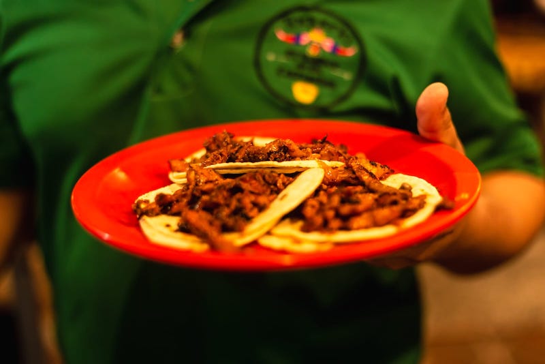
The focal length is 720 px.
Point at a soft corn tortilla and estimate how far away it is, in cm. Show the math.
Position in the image: (251, 231)
Edges: (145, 235), (321, 182)
Apparent span = sqrt((321 - 145)**2 + (235 - 182)**2) = 184 px
Real span ~ 10.4 cm
Depth = focal length * real span / apparent span = 720 * 10.4 / 184 = 40.7 cm
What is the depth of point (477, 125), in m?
0.543
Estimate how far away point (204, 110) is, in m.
0.541
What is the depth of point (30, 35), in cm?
53.9
